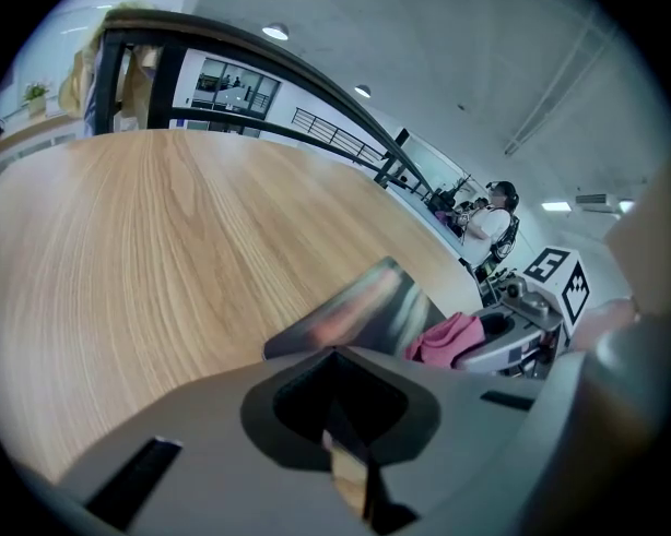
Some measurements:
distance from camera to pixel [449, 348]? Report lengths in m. 0.132
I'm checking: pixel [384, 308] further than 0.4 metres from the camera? No.
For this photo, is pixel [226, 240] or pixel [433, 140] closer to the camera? pixel [226, 240]
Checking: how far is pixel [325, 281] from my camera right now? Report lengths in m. 0.153
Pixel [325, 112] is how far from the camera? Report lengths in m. 4.428
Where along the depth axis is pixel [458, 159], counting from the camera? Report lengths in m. 3.366
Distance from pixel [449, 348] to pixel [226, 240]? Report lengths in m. 0.225
